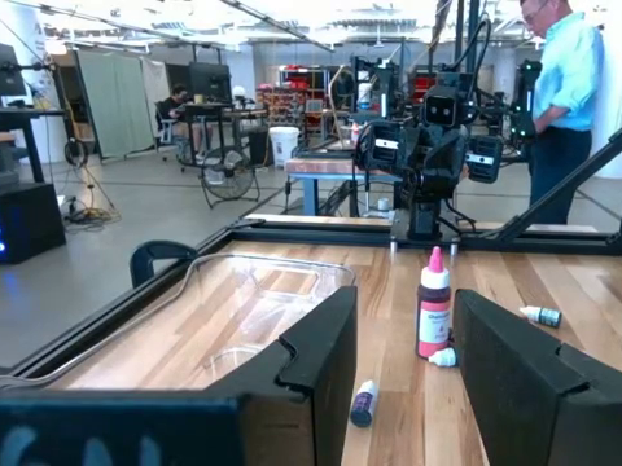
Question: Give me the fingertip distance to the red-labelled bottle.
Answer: 31.3cm.

